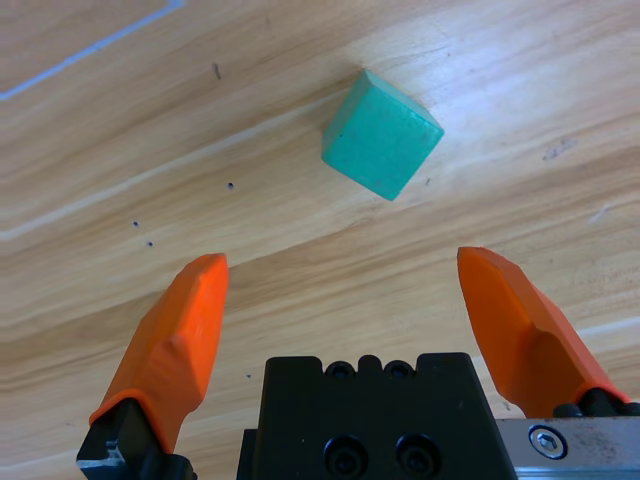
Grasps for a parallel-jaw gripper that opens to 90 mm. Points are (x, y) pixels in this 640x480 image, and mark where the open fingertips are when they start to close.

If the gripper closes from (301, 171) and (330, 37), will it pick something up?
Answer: No

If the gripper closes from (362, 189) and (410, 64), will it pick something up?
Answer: Yes

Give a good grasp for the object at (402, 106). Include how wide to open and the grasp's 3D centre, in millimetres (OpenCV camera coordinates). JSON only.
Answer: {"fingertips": [[297, 85], [436, 182]], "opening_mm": 90, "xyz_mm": [27, -55, 203]}

